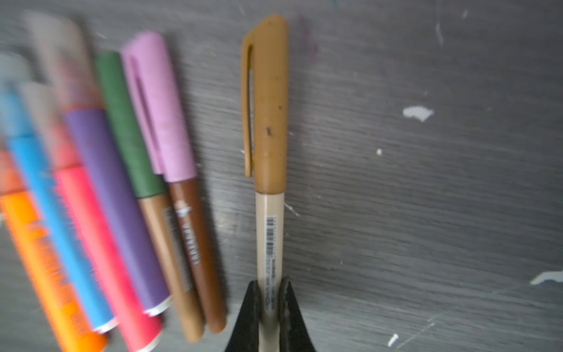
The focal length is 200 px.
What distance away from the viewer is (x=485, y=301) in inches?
4.06

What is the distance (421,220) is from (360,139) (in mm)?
49

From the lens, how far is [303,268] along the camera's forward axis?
0.346 feet

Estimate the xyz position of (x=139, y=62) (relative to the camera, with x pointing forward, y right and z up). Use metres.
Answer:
(0.080, -0.053, 0.044)

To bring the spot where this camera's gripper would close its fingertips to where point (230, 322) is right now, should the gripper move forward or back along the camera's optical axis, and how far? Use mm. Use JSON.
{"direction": "forward", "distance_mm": 21}

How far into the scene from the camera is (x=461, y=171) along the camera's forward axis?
0.302 ft

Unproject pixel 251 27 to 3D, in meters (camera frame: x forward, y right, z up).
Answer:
(0.086, -0.008, 0.061)

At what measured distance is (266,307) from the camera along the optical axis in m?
0.072

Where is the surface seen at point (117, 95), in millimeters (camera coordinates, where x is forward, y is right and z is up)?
(84, -65, 33)

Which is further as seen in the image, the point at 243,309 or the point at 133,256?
the point at 133,256

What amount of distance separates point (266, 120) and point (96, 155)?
0.079 meters

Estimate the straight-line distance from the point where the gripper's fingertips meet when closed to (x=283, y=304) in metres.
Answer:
0.021

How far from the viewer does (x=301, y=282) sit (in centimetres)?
10.7

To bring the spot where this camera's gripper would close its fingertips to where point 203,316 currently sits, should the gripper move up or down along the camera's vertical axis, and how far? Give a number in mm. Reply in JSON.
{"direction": "down", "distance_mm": 23}

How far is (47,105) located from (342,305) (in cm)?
16.9

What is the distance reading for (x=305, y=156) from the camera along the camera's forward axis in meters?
0.095

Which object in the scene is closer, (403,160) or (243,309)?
(243,309)

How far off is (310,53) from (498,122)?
0.088 m

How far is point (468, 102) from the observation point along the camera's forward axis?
0.284 ft

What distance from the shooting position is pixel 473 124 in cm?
8.8

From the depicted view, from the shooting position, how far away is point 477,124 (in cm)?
8.8

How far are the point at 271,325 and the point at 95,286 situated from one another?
0.308ft

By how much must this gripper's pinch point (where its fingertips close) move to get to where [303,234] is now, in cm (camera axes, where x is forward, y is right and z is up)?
(0.8, 1.8, 2.3)

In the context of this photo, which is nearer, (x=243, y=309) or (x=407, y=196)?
(x=243, y=309)

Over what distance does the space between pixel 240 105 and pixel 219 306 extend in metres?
0.098
